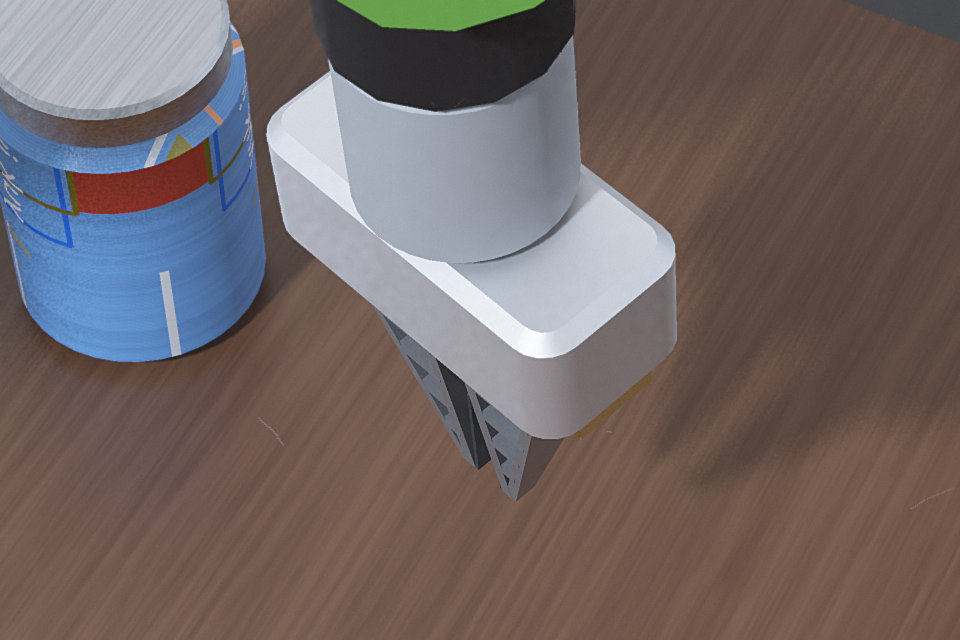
[INFO] depth at the spot at pixel (385, 456): 83.0cm
[INFO] farther-by the spot at pixel (733, 392) vs the spot at pixel (623, 378): 20.7cm
[INFO] depth of the spot at pixel (917, 462): 82.7cm
[INFO] closest to lens, the spot at pixel (307, 263) or the spot at pixel (412, 121): The spot at pixel (412, 121)
